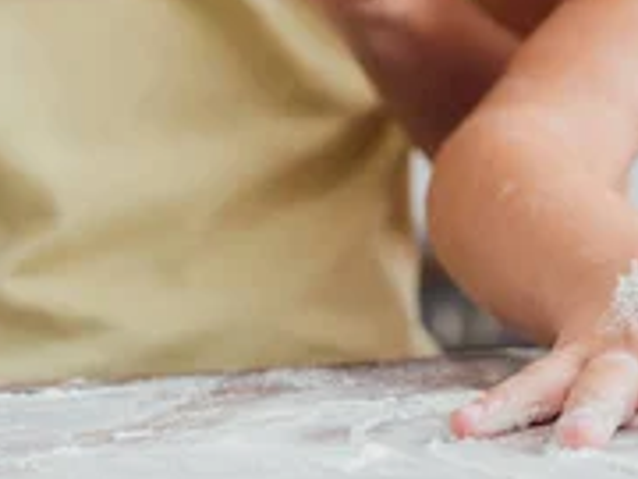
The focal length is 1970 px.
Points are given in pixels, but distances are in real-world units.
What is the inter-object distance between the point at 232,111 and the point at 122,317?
12 cm

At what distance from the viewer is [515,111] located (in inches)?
31.6

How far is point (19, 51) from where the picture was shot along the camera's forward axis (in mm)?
978

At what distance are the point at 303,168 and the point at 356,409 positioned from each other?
36cm

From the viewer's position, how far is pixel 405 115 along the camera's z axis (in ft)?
3.18

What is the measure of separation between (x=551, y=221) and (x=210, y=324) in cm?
27

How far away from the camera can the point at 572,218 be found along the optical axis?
2.37ft

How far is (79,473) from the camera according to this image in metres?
0.55

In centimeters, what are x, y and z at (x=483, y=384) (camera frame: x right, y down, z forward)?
(6, 5, 67)

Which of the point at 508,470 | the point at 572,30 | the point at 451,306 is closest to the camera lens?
the point at 508,470

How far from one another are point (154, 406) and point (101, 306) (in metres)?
0.29

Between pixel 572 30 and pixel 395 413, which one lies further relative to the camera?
pixel 572 30

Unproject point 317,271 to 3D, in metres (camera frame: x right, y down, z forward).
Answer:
(0.00, 0.02, 0.98)

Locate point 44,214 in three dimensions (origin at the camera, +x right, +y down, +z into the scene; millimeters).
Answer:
(-131, -12, 962)

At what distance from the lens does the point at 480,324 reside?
7.34 feet

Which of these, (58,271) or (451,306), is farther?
(451,306)

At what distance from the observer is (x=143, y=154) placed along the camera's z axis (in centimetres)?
97

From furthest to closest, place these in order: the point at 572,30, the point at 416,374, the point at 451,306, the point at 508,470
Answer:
1. the point at 451,306
2. the point at 572,30
3. the point at 416,374
4. the point at 508,470

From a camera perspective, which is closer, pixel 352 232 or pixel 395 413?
pixel 395 413

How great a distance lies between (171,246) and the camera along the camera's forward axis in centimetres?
97

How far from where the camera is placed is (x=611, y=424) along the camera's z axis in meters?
0.56

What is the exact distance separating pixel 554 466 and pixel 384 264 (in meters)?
0.46

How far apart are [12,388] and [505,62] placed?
36cm
